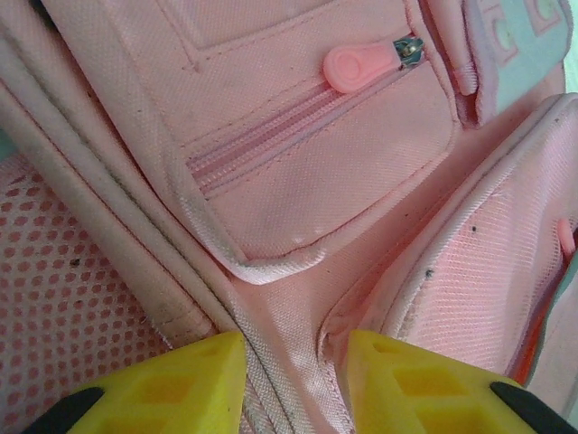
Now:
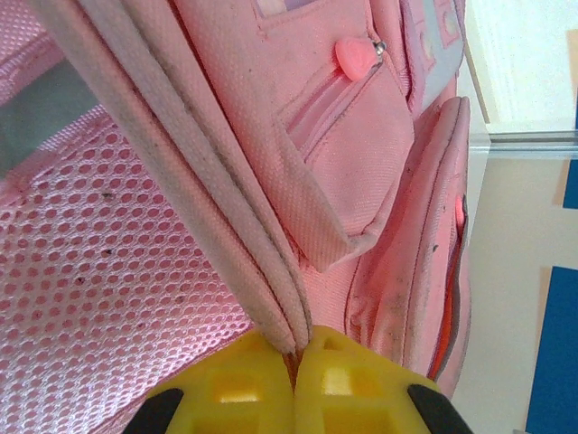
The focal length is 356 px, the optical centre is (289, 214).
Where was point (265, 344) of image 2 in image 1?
on the gripper
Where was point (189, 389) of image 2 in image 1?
on the gripper
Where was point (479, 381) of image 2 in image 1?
out of view
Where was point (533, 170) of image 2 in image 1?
out of view
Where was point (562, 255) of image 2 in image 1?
out of view
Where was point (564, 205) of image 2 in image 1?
out of view
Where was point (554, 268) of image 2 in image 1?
out of view
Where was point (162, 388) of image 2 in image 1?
on the gripper
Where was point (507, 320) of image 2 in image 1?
out of view
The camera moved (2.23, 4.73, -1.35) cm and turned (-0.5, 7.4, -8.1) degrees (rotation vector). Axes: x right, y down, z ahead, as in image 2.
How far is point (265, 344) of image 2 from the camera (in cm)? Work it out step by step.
In image 1: it moves with the camera, so can't triangulate
Depth ≈ 7.9 cm
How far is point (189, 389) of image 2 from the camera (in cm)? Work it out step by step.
In image 1: it moves with the camera, so can't triangulate
Depth ≈ 6.3 cm
